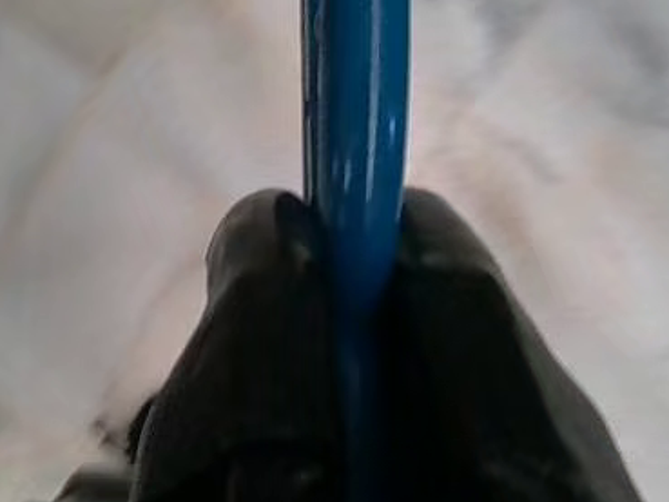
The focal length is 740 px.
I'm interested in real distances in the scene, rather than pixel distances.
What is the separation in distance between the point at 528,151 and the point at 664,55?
0.168 metres

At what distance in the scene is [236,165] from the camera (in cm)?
63.6

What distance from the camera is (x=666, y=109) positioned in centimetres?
71.2

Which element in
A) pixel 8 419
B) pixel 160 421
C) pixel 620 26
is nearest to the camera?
pixel 160 421

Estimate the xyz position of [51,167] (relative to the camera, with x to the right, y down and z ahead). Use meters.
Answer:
(-0.244, -0.072, 0.610)

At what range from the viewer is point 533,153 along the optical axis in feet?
2.229

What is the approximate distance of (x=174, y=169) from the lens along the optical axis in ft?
2.057

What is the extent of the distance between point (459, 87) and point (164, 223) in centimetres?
28.7

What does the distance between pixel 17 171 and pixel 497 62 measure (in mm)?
433

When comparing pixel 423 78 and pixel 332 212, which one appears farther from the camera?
pixel 423 78

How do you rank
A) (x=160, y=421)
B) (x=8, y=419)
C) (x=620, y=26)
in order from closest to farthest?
(x=160, y=421) → (x=8, y=419) → (x=620, y=26)

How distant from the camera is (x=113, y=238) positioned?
617 millimetres

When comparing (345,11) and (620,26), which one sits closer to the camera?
(345,11)

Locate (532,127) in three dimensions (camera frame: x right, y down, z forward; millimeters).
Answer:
(173, -109, 681)

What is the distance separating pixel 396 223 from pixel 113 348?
58.1cm

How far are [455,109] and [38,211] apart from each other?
1.231ft

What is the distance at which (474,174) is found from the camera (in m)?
0.669

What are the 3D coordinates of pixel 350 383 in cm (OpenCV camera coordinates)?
(0.1, 1.3, 7.0)

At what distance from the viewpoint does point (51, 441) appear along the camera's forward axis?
0.606 metres

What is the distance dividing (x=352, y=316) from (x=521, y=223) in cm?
62.5

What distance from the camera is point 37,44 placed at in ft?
2.011

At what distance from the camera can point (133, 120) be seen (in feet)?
2.044

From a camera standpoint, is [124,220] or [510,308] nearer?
[510,308]
